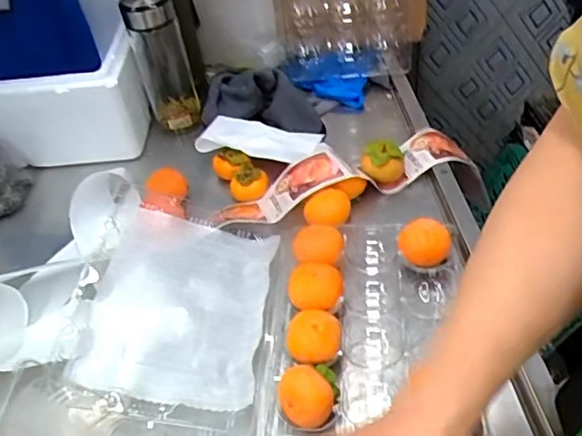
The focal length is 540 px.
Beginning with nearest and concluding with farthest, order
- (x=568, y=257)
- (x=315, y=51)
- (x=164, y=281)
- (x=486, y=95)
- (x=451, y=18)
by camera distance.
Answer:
(x=568, y=257), (x=164, y=281), (x=315, y=51), (x=451, y=18), (x=486, y=95)

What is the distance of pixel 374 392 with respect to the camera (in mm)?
462

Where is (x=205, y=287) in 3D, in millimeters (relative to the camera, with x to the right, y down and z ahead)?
(-82, 67, 520)

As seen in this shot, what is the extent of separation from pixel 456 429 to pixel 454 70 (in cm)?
90.7

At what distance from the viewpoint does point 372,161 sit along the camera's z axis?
0.612 m

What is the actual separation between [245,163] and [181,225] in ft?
0.402

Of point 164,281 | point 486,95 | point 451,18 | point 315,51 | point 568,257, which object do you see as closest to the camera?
point 568,257

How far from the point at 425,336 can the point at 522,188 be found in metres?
0.209

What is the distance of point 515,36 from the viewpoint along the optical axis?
40.48 inches

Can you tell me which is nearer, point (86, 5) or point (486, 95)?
point (86, 5)

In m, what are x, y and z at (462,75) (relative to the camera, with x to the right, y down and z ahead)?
(0.344, -0.286, 1.078)

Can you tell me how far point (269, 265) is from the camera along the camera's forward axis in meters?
0.531

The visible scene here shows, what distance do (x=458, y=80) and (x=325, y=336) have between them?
0.789 m

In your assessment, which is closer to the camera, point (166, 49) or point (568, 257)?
point (568, 257)

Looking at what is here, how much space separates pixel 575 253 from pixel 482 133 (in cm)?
93.7

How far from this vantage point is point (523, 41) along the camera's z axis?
102.7cm

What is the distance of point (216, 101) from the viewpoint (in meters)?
0.738

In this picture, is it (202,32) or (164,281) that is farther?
(202,32)

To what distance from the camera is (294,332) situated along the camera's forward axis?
1.547 feet

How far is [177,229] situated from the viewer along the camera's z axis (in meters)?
0.555

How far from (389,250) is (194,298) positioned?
0.687 ft

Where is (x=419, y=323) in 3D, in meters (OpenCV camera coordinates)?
(0.117, 0.096, 0.493)

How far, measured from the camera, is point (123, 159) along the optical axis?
0.725 metres
